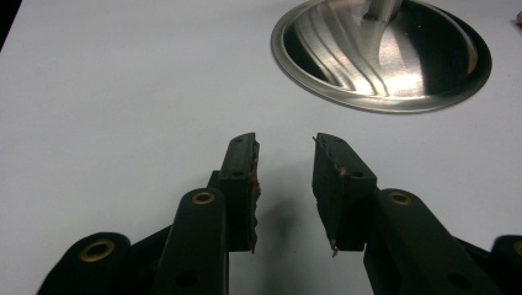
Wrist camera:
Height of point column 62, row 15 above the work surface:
0 cm
